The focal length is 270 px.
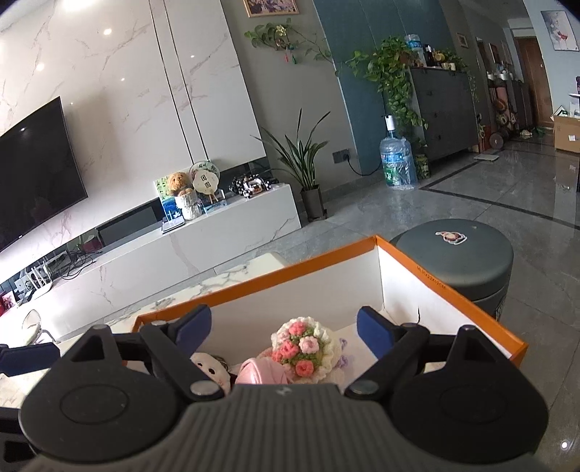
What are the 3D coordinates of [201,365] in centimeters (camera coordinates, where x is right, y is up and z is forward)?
(-8.7, -12.5, 25.1)

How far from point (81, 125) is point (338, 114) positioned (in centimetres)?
185.7

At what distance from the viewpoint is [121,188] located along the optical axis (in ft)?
4.777

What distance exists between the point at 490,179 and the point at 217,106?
6.955 ft

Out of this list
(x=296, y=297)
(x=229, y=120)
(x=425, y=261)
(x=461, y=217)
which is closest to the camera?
(x=296, y=297)

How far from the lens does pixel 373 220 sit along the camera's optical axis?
1570mm

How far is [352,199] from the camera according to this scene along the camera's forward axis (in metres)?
2.011

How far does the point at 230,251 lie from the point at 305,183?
64.6 centimetres

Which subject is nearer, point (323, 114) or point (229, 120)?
point (229, 120)

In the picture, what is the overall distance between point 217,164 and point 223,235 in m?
0.487

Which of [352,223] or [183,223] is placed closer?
[183,223]

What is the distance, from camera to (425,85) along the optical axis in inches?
71.75

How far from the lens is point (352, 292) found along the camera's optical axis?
314 millimetres

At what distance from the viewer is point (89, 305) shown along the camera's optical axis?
1307mm

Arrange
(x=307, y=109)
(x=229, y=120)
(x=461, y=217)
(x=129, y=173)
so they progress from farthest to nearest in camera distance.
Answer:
(x=307, y=109), (x=229, y=120), (x=129, y=173), (x=461, y=217)

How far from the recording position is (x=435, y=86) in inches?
73.81

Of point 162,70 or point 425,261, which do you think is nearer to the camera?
point 425,261

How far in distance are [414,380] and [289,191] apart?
1646 mm

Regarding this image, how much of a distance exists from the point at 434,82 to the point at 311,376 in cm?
263.2

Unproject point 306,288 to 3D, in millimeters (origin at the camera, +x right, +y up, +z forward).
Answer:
(23, -48, 297)

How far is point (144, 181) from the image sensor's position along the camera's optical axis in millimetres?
1511

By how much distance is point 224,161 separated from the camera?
1689 millimetres

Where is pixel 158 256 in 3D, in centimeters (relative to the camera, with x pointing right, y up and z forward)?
(-72.0, -6.7, 142.9)
